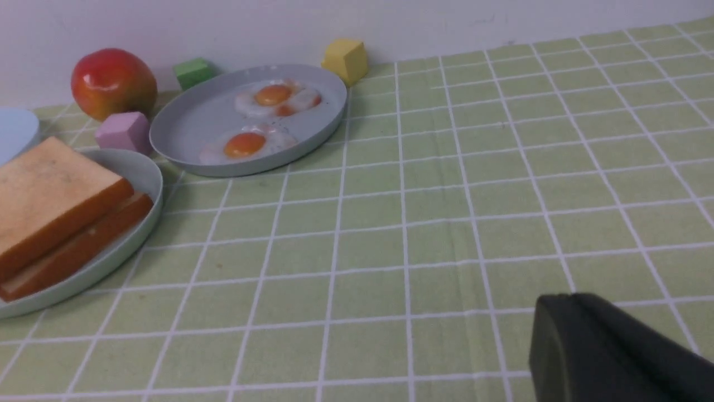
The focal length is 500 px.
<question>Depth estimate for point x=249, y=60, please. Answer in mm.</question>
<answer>563 mm</answer>
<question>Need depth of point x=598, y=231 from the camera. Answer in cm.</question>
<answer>32.4 cm</answer>
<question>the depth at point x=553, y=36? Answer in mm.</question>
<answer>540 mm</answer>
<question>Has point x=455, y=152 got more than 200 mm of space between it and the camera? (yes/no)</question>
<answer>yes</answer>
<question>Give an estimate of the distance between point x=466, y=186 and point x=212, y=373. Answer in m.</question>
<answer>0.216 m</answer>
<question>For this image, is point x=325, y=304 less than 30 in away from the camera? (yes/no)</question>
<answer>yes</answer>
